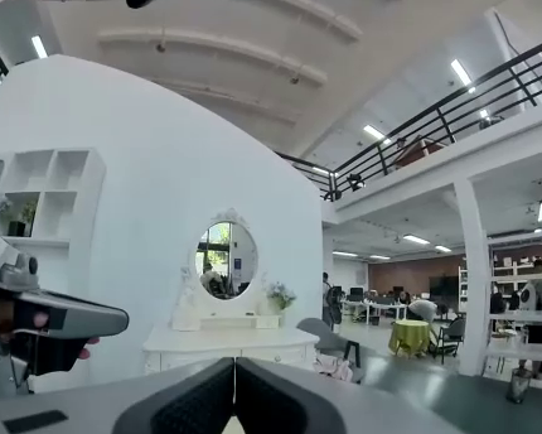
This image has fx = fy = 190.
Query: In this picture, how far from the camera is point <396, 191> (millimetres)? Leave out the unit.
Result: 2860
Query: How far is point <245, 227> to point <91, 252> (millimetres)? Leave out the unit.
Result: 1117
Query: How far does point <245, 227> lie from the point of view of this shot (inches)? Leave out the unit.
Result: 55.7
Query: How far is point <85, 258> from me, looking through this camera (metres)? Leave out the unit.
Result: 0.835
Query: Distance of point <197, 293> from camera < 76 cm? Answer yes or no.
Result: No
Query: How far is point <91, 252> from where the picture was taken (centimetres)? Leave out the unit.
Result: 91.5
